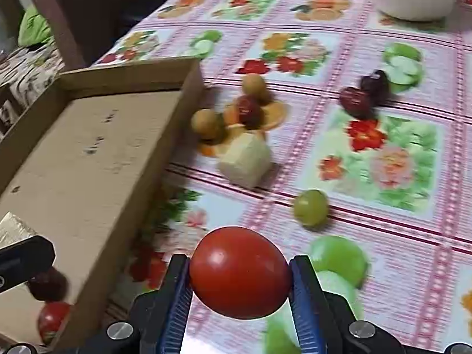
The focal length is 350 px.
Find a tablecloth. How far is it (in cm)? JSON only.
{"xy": [424, 250], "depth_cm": 18.6}
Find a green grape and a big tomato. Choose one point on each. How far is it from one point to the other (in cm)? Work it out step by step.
Green grape: pixel (311, 206), depth ≈ 21.1 cm
Big tomato: pixel (239, 281), depth ≈ 10.7 cm
Difference in the image plane ≈ 4.7 cm
Depth difference = 21.1 - 10.7 = 10.4 cm
Total distance = √(difference in the image plane² + depth difference²) = √(4.7² + 10.4²) = 11.4 cm
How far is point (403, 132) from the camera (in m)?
0.252
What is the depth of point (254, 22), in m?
0.436
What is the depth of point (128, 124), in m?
0.336
